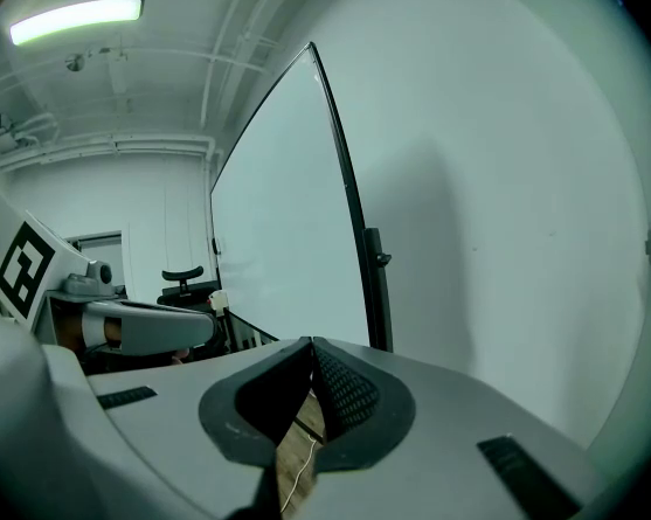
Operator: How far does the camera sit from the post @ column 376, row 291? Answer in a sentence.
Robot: The depth is 305 millimetres.
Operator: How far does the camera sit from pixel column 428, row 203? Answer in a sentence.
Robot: The depth is 546 millimetres.
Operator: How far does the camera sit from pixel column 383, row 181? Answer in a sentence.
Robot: The depth is 645 millimetres.
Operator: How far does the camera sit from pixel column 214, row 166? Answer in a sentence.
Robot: The depth is 2106 millimetres.
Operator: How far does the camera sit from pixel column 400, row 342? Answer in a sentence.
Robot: The depth is 680 millimetres.
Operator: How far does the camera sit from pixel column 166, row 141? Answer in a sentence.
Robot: The depth is 1498 millimetres.
